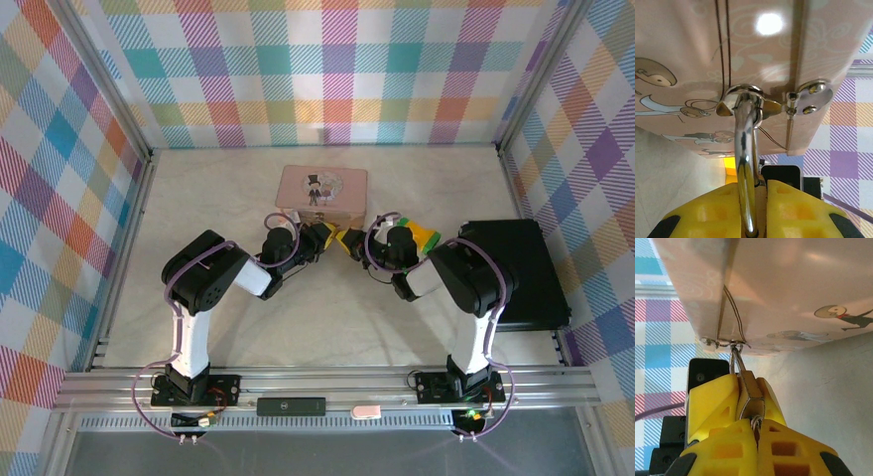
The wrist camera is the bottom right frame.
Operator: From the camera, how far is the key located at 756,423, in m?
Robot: ~0.085 metres
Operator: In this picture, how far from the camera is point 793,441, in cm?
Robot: ~7.0 centimetres
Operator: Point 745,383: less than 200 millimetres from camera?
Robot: yes
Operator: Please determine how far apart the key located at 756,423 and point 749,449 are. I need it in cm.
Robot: ~2.1 centimetres
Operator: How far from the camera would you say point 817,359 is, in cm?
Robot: ~19.1 centimetres
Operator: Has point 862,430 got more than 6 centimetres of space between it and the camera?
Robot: yes
